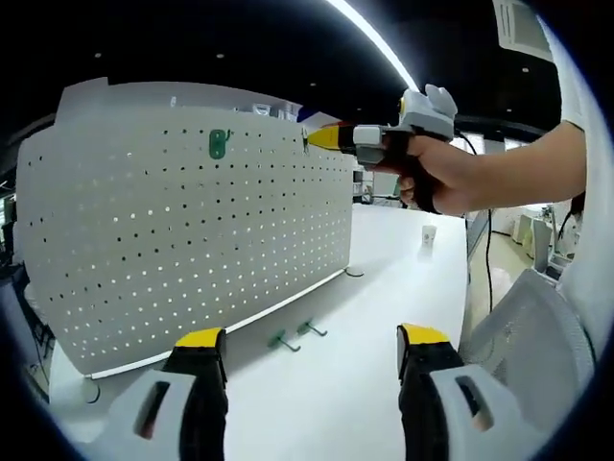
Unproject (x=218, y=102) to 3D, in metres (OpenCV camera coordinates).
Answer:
(-1.334, -1.921, 2.255)

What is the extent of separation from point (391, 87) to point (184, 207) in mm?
4166

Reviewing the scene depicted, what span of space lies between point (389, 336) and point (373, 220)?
106.0 centimetres

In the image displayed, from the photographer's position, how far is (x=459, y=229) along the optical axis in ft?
3.607

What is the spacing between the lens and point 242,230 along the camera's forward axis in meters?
0.314

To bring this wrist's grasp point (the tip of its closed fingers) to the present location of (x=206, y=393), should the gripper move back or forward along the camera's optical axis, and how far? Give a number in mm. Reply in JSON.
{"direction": "back", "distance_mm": 73}

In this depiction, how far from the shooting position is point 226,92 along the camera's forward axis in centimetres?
229.8

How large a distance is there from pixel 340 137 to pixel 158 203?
242 mm

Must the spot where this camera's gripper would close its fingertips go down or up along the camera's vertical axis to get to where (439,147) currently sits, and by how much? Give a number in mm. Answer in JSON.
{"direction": "up", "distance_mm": 141}

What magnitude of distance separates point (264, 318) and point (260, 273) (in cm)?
9.5

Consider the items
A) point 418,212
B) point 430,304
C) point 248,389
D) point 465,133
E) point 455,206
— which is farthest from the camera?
point 465,133

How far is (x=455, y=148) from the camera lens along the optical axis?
0.514ft

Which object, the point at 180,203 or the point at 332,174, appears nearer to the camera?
the point at 180,203

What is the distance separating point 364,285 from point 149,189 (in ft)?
1.618

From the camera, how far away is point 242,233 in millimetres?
316

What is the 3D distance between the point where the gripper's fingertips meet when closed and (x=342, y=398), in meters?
0.184

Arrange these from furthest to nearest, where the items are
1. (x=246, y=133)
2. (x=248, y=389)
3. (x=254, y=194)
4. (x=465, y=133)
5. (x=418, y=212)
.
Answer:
1. (x=465, y=133)
2. (x=418, y=212)
3. (x=254, y=194)
4. (x=246, y=133)
5. (x=248, y=389)

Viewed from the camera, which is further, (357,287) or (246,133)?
(357,287)

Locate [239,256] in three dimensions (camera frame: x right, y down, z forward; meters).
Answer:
(-0.117, 0.036, 0.318)

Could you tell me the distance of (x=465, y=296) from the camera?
39.5cm

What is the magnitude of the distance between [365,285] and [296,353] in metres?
0.273

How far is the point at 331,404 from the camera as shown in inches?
7.48

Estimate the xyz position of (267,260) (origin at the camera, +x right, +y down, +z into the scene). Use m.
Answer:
(-0.079, 0.047, 0.365)

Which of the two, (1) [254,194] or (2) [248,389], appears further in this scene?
(1) [254,194]

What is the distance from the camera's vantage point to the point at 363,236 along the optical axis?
3.062 ft

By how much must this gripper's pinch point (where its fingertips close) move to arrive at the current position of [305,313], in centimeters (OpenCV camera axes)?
(-0.7, 10.8, 26.6)

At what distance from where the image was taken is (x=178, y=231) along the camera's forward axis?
236 millimetres
